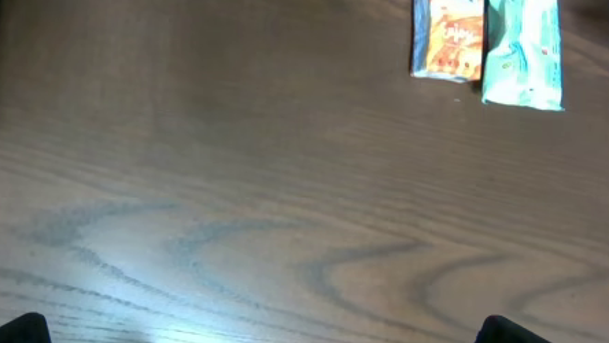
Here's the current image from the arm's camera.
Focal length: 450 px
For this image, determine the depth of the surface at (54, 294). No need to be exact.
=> 32 cm
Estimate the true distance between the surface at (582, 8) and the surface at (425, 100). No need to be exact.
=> 18 cm
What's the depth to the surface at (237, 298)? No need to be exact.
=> 36 cm
